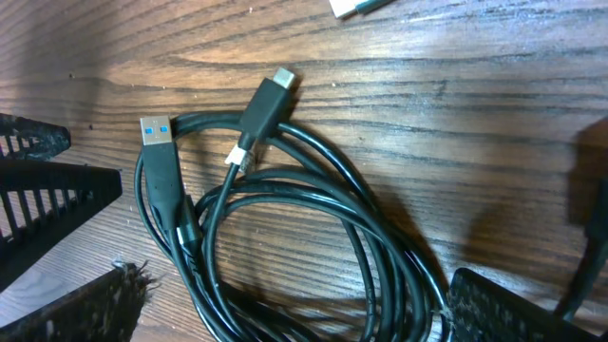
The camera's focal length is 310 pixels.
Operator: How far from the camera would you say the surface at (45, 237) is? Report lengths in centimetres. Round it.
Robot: about 13 centimetres
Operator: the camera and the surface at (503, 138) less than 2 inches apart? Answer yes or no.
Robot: no
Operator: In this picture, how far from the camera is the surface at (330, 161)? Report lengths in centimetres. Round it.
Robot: about 12 centimetres
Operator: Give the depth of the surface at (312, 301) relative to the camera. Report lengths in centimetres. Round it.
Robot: about 14 centimetres
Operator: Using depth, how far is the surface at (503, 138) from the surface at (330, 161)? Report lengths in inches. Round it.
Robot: about 2 inches
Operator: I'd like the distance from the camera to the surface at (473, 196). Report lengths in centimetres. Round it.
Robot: about 10 centimetres
